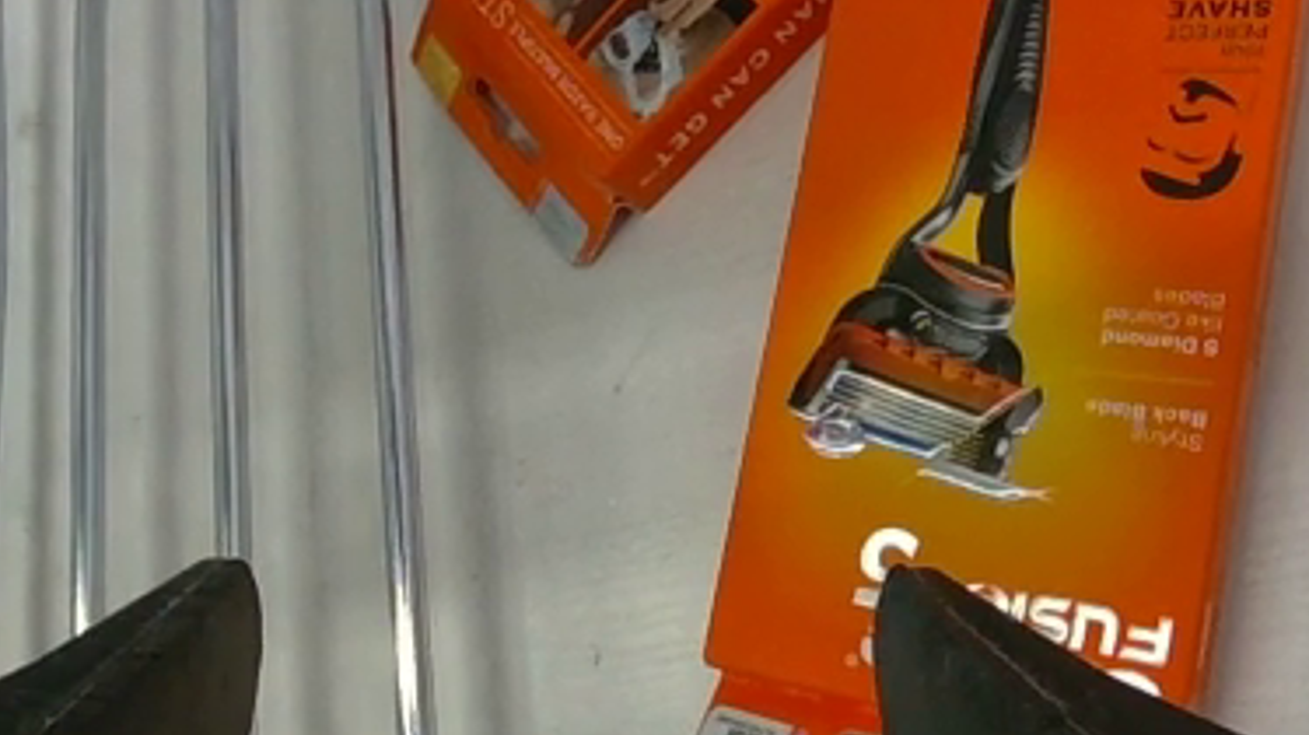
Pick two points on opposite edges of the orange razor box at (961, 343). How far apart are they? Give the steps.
Real size ≈ 9.8 cm
Endpoints: (772, 314), (1250, 388)
Size in the image = sqrt((1250 - 772)^2 + (388 - 314)^2) = 484 px
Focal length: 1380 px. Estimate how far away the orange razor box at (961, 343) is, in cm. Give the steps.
Depth = focal length * real size / size in the image = 1380 * 9.8 / 484 = 27.9 cm
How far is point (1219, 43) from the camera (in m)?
0.272
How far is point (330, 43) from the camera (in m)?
0.429
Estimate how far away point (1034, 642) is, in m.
0.116
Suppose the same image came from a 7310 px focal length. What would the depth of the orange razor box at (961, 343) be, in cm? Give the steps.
Depth = focal length * real size / size in the image = 7310 * 9.8 / 484 = 148.0 cm
